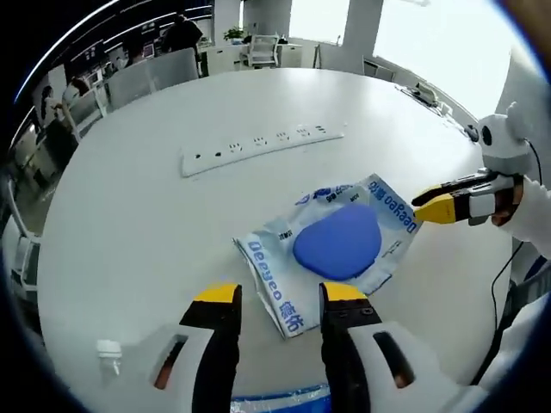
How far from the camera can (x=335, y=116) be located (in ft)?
1.223

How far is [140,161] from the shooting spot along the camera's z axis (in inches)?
9.75

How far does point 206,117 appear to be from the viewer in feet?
1.098

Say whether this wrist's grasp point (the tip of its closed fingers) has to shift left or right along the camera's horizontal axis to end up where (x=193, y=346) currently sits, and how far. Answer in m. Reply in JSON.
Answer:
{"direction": "left", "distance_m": 0.029}

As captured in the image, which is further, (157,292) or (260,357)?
(157,292)

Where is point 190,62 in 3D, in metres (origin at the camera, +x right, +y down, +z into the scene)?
(-0.406, -0.643, 0.554)

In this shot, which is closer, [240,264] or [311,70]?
[240,264]

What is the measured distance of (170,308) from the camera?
0.131 m

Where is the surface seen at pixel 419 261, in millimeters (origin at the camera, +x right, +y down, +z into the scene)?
(182, 73, 178)

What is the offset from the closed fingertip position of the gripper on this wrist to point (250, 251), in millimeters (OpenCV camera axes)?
(-24, -10, 28)

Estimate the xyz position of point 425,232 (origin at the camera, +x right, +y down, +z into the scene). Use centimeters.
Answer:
(21.5, 4.1, 20.4)

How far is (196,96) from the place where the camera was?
42.0cm

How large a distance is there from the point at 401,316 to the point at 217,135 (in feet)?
1.241

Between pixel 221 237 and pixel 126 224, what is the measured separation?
142mm

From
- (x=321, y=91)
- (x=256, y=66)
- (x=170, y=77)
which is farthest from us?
(x=256, y=66)

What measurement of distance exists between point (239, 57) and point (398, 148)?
3127 mm

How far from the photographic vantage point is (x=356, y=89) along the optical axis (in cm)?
57.9

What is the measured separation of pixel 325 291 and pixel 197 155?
0.853ft

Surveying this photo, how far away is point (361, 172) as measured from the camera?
10.34 inches

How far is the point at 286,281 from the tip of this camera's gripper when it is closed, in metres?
0.037

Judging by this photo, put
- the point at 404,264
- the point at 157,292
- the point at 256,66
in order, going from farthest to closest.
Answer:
the point at 256,66
the point at 404,264
the point at 157,292

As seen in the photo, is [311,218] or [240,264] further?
[311,218]

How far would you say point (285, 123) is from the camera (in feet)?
1.081

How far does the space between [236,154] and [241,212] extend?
0.106m

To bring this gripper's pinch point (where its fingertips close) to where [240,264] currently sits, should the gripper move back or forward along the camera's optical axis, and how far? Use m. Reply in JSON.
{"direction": "forward", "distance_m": 0.044}

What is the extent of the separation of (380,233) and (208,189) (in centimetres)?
21.6

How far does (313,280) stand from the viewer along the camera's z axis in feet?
0.516
